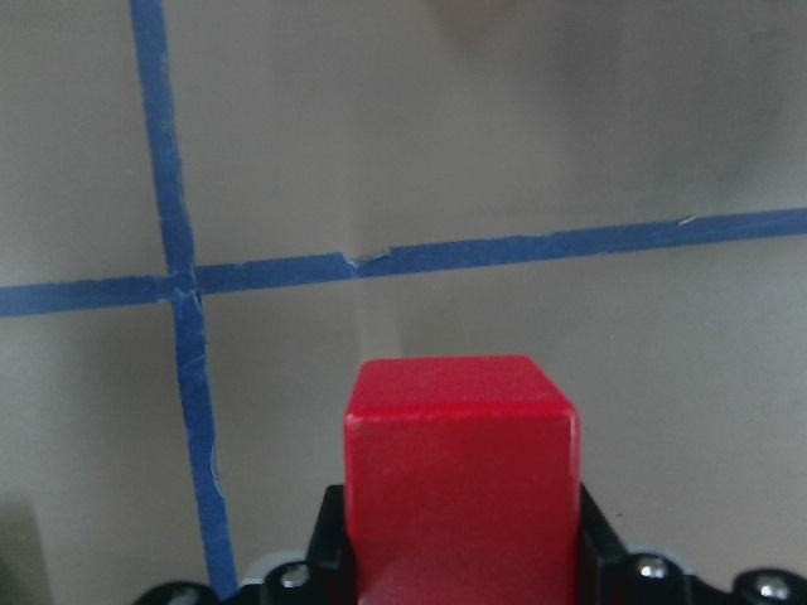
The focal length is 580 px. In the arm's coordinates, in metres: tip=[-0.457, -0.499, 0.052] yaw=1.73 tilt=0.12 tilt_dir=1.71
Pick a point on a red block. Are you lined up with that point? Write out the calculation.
Red block: pixel (462, 479)
Spot straight below the gripper: (452, 514)
Gap right in the image ≈ -0.004 m
Gap up in the image ≈ 0.024 m
Image right, in the arm's axes = (cos(yaw), sin(yaw)) = (cos(1.73), sin(1.73)) = (-0.159, 0.987)
Image up, in the arm's axes = (-sin(yaw), cos(yaw)) = (-0.987, -0.159)
Move = gap right × image right + gap up × image up = -0.004 × (-0.159, 0.987) + 0.024 × (-0.987, -0.159) = (-0.023, -0.008) m
New position = tip + move = (-0.457, -0.499) + (-0.023, -0.008) = (-0.480, -0.507) m
Length of the move = √((-0.023)² + (-0.008)²) = 0.024 m
Lined up (within 0.02 m)? 0.024 ≥ 0.02, so no
